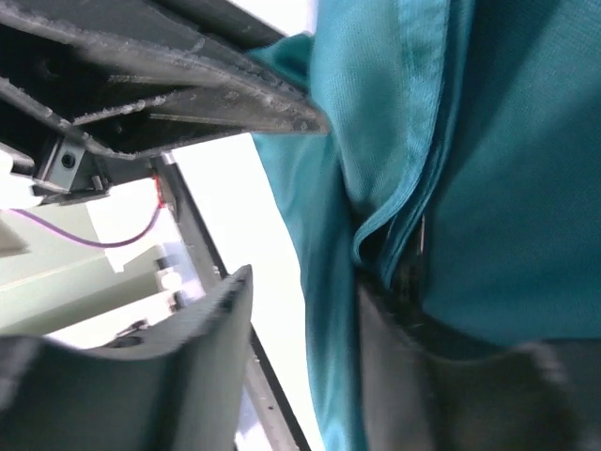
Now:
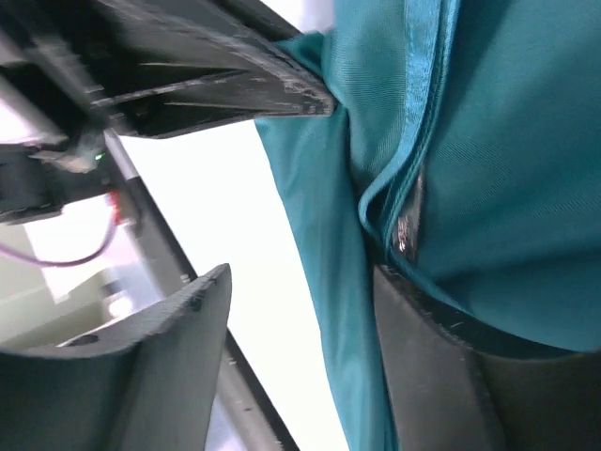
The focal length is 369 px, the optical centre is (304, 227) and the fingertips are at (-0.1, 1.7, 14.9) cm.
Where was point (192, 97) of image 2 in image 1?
[173, 111]
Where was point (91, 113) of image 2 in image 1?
[63, 132]
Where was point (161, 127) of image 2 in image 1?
[139, 144]
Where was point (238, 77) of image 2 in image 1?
[211, 93]
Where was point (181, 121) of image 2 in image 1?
[161, 137]
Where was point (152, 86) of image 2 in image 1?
[118, 104]
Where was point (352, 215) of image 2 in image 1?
[349, 246]
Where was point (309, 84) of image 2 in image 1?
[292, 101]
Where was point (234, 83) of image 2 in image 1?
[209, 98]
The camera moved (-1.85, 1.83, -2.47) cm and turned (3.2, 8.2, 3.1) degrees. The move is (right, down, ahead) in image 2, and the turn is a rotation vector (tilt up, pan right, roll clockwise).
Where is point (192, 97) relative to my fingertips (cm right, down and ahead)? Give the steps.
In image 1: (173, 111)
Lens distortion: small
Without the rotation = (173, 111) rotated by (-3.2, -8.2, -3.1) degrees = (107, 136)
Parallax in x = 107 - 192 = -85 px
Pixels from centre = 107 - 304 = -197 px
Depth = (focal length × move right - pixels from centre × move ahead) / parallax = (369 × (-1.85) - (-197) × (-2.47)) / (-85) = (-682.65 - 486.59) / (-85) = -1169.24 / (-85) = 13.8 cm
Right of the camera = (x - centre x) × depth / focal length = (192 - 304) × 13.8 / 369 = -4.2 cm
Down from the camera = (y - centre y) × depth / focal length = (97 - 227) × 13.8 / 369 = -4.9 cm
From the fingertips = (right, down, depth) - fingertips = (-4.2, -4.9, 13.8) - (-0.1, 1.7, 14.9) = (-4.1, -6.6, -1.1) cm
Between the fingers? no
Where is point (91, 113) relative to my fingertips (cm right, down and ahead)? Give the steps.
In image 1: (63, 132)
Lens distortion: small
Without the rotation = (63, 132) rotated by (-3.2, -8.2, -3.1) degrees = (-22, 160)
Parallax in x = -22 - 91 = -113 px
Pixels from centre = -22 - 304 = -326 px
Depth = (focal length × move right - pixels from centre × move ahead) / parallax = (369 × (-1.85) - (-326) × (-2.47)) / (-113) = (-682.65 - 805.22) / (-113) = -1487.87 / (-113) = 13.2 cm
Right of the camera = (x - centre x) × depth / focal length = (91 - 304) × 13.2 / 369 = -7.6 cm
Down from the camera = (y - centre y) × depth / focal length = (113 - 227) × 13.2 / 369 = -4.1 cm
From the fingertips = (right, down, depth) - fingertips = (-7.6, -4.1, 13.2) - (-0.1, 1.7, 14.9) = (-7.5, -5.8, -1.7) cm
Between the fingers? no
